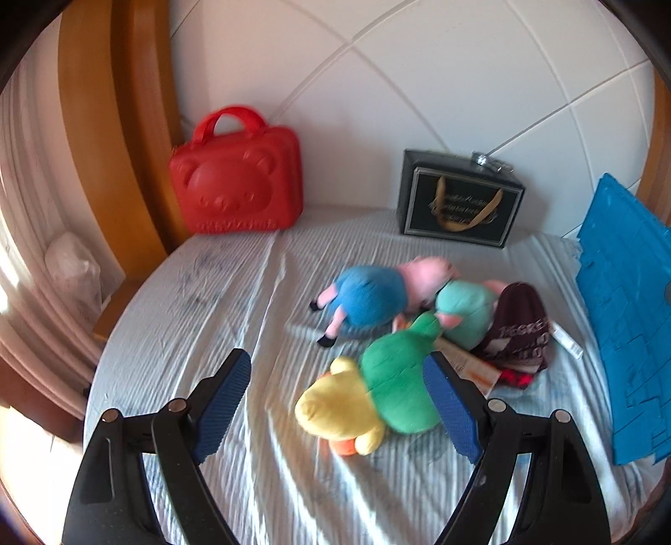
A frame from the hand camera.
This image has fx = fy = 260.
### Which is nearest the camera out of the blue pig plush near (369, 296) and the red bear-faced case near (237, 180)?
The blue pig plush

### how far is the maroon beanie near (520, 331) from the green-and-yellow plush near (394, 386) in real life
[inches]
About 9.6 inches

### What depth does the camera see the white striped sheet near (218, 302) at? [inches]
About 17.4 inches

### Work out how far the teal pig plush near (466, 310) is from the camera's viewpoint. [inches]
About 13.0 inches

### Is it the green-and-yellow plush near (394, 386) or the black gift bag near (459, 206) that's closer to the camera?
The green-and-yellow plush

### Check which of pixel (399, 484) and pixel (256, 351) is farther from the camera.
Pixel (256, 351)

### In terms of depth, which comes first from the camera: pixel (534, 332) or pixel (373, 219)?
Pixel (534, 332)

